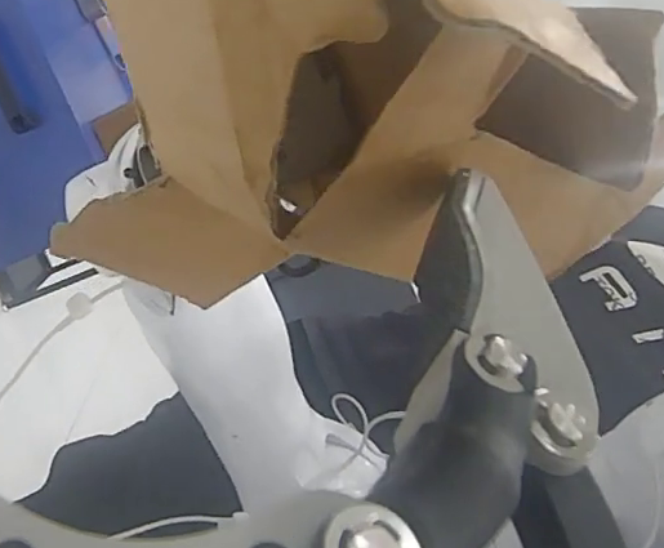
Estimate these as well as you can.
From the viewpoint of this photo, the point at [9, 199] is sixty centimetres away.
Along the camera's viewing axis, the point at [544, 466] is ten centimetres out.
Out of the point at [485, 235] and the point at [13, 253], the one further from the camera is the point at [13, 253].
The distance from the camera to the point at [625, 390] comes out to seventy-seven centimetres.
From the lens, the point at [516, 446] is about nine centimetres away.
